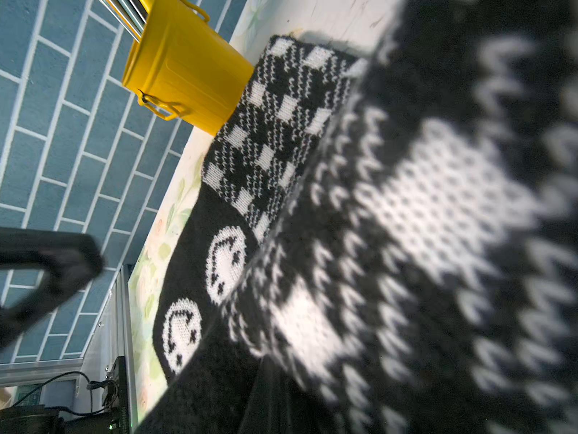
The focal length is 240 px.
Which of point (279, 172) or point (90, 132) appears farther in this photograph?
point (90, 132)

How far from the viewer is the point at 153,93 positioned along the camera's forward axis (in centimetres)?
22.9

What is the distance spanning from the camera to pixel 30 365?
524 mm

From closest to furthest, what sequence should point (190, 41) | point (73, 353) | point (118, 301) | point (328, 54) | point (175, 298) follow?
point (328, 54) → point (190, 41) → point (175, 298) → point (118, 301) → point (73, 353)

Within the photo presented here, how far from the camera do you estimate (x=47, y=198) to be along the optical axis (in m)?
0.402

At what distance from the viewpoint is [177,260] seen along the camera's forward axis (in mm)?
278

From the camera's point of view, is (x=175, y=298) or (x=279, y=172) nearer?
(x=279, y=172)

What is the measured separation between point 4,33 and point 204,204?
35.1 cm

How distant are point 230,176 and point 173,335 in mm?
165

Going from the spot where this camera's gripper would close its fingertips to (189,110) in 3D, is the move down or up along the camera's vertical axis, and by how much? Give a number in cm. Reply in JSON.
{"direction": "up", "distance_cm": 15.7}

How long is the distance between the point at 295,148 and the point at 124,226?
468 millimetres

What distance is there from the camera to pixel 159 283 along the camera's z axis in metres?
0.353

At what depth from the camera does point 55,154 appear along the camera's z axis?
37.9cm

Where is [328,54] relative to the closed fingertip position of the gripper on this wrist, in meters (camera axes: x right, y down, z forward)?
(0.037, -0.169, 0.099)

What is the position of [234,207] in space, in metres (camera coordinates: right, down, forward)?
(-0.054, -0.008, 0.235)

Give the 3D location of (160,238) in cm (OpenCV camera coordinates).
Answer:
(-21.9, 3.5, 39.5)

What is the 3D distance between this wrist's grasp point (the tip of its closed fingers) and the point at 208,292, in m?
0.149

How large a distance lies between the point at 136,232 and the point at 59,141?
0.207 meters

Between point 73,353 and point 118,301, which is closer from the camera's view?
point 118,301

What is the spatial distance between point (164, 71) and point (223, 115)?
65mm

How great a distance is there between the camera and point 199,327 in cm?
21.8

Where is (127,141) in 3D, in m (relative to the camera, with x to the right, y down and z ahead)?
(-0.297, -0.129, 0.424)

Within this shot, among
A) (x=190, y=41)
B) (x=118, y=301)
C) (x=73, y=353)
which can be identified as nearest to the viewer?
(x=190, y=41)

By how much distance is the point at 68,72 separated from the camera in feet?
1.113

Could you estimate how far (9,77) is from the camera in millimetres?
311

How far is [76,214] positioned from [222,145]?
0.399m

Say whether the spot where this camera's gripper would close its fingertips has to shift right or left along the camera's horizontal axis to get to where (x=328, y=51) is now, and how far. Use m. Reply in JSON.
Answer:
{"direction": "right", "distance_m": 0.037}
